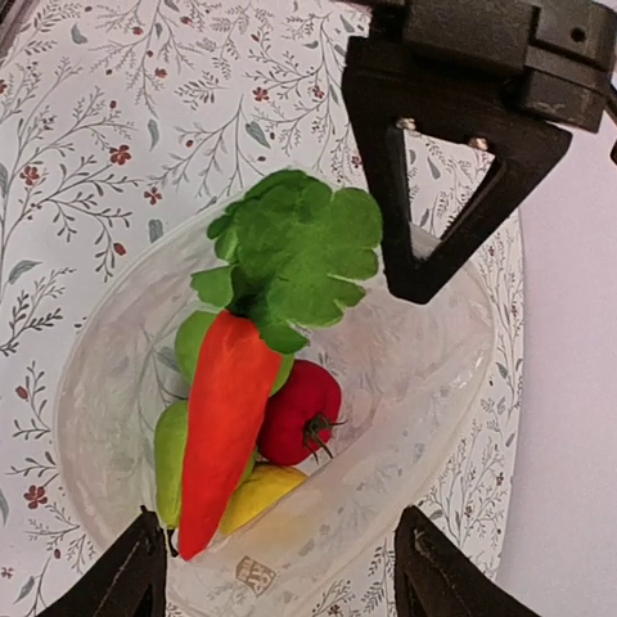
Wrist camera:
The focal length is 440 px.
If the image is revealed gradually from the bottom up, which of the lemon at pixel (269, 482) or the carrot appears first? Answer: the lemon
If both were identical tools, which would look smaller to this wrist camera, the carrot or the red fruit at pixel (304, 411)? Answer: the red fruit
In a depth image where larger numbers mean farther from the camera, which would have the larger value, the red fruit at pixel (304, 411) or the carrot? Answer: the red fruit
